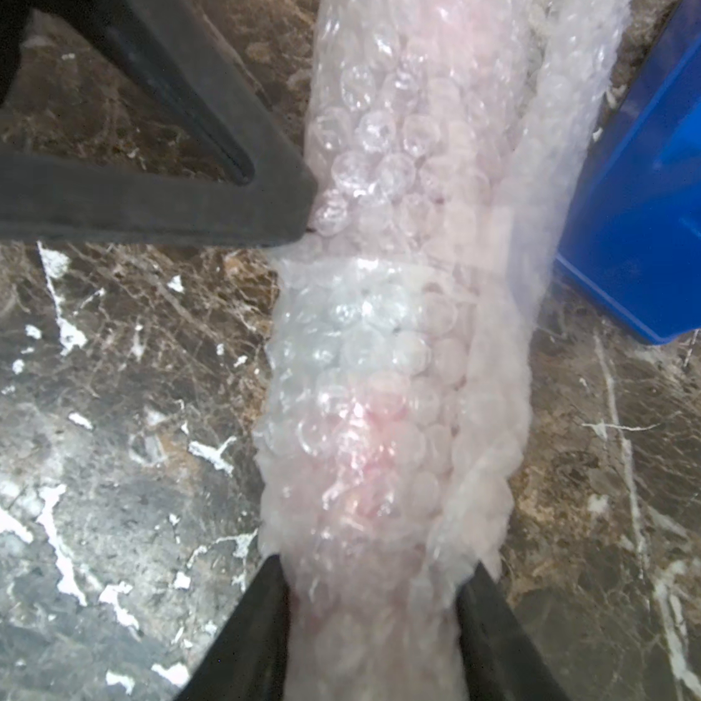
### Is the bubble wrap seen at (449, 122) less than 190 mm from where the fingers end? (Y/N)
Y

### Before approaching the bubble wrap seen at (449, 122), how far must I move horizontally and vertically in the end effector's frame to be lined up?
right by 17 mm; up by 86 mm

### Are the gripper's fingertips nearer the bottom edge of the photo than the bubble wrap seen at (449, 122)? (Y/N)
Y

